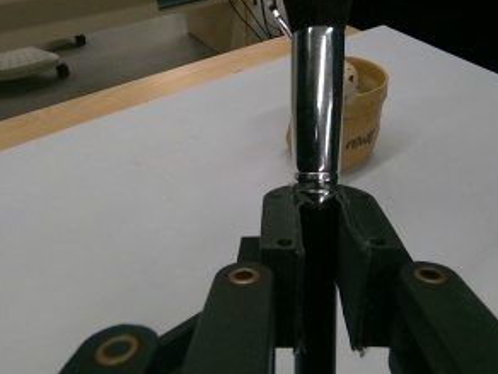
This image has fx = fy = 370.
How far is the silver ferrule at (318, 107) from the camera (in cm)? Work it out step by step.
Physical size ≈ 3.5 cm
Opposite edges: (318, 26), (318, 185)
Apparent size = 185 − 26 = 159 px
Distance from the camera = focal length × physical size ÷ apparent size = 370 × 3.5 ÷ 159 = 8.1 cm
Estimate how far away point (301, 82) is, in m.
0.083
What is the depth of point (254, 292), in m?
0.064
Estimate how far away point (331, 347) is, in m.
0.089
